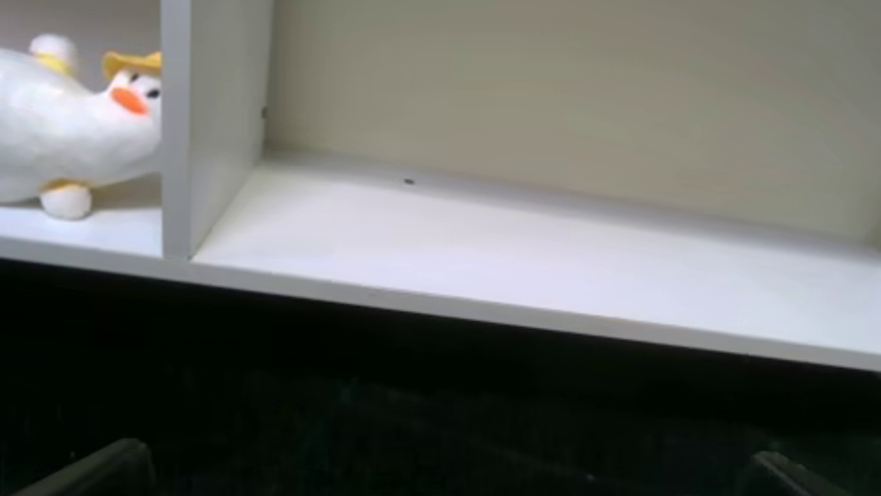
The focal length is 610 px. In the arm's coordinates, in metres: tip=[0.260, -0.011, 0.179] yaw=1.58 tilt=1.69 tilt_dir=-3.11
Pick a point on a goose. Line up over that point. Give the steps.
Goose: pixel (32, 124)
Where the gripper would land: below the picture
Offset right in the picture ~ -0.202 m
Offset up in the picture ~ 0.188 m
Picture right, in the arm's axes = (cos(yaw), sin(yaw)) = (cos(1.58), sin(1.58)) = (-0.009, 1.000)
Picture up, in the arm's axes = (-sin(yaw), cos(yaw)) = (-1.000, -0.009)
Move = offset right * picture right + offset up * picture up = -0.202 * (-0.009, 1.000) + 0.188 * (-1.000, -0.009) = (-0.186, -0.204) m
Target = tip + move = (0.260, -0.011) + (-0.186, -0.204) = (0.074, -0.215) m
Distance to move = sqrt((-0.186)**2 + (-0.204)**2) = 0.276 m
Already lined up (within 0.02 m)? 0.276 >= 0.02, so no
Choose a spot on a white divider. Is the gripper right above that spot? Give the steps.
White divider: pixel (218, 86)
Where the gripper would land: below the picture
Offset right in the picture ~ -0.134 m
Offset up in the picture ~ 0.231 m
Picture right, in the arm's axes = (cos(yaw), sin(yaw)) = (cos(1.58), sin(1.58)) = (-0.009, 1.000)
Picture up, in the arm's axes = (-sin(yaw), cos(yaw)) = (-1.000, -0.009)
Move = offset right * picture right + offset up * picture up = -0.134 * (-0.009, 1.000) + 0.231 * (-1.000, -0.009) = (-0.230, -0.136) m
Target = tip + move = (0.260, -0.011) + (-0.230, -0.136) = (0.030, -0.147) m
Distance to move = sqrt((-0.230)**2 + (-0.136)**2) = 0.267 m
Lined up (within 0.02 m)? 0.267 >= 0.02, so no
